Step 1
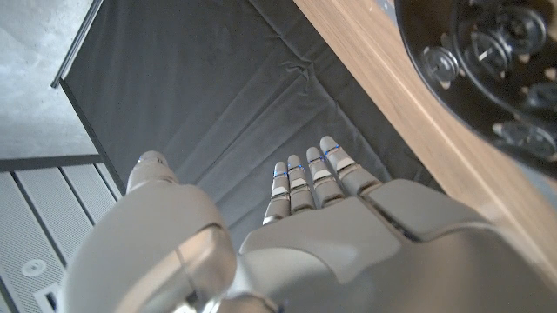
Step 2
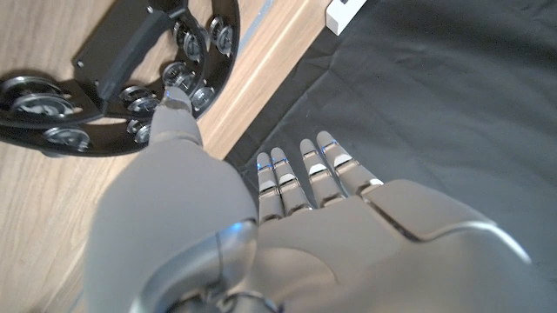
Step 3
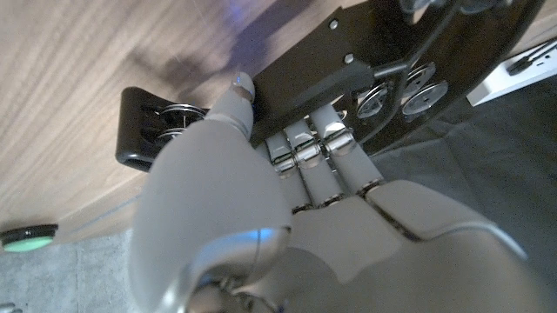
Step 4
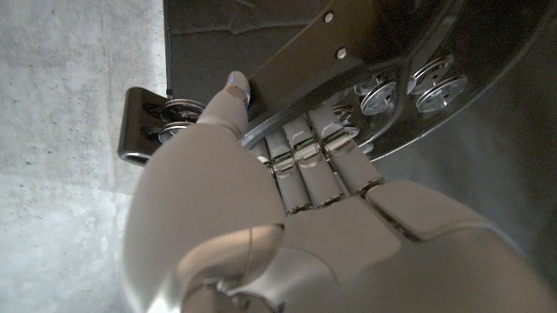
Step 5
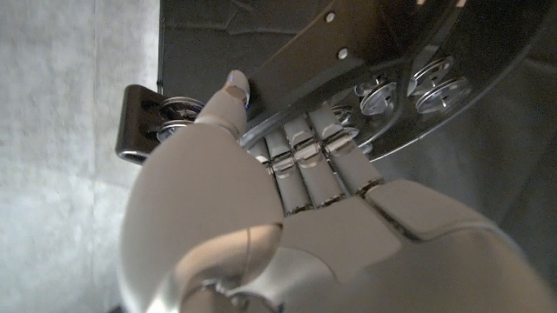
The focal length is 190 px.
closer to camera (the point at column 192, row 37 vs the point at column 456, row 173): The point at column 456, row 173.
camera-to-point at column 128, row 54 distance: 80.6 cm.
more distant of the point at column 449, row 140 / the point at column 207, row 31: The point at column 207, row 31.
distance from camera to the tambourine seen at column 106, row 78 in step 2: 16.3 cm.
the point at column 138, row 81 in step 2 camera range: 22.9 cm.
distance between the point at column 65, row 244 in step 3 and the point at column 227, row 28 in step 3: 107.4 cm.
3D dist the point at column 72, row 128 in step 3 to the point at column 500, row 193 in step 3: 66.8 cm.
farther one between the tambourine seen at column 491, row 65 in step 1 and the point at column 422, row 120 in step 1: The point at column 422, row 120 in step 1.
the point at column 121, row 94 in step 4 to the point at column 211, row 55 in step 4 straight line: 42.3 cm.
